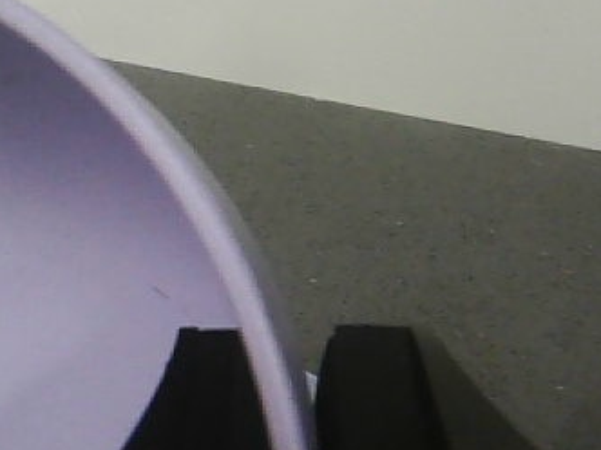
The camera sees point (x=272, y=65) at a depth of 69.4 centimetres.
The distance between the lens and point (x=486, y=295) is 51.9 centimetres.
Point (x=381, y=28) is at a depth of 65.1 centimetres.
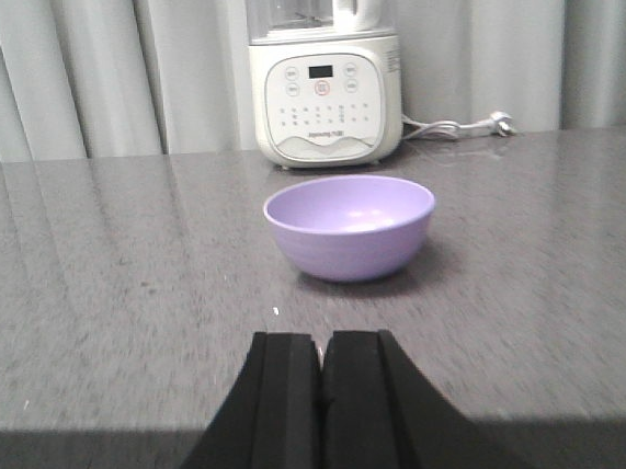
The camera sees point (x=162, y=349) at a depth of 35.4 centimetres.
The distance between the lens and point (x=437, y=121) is 84.1 centimetres.
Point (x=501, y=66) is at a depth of 81.4 centimetres.
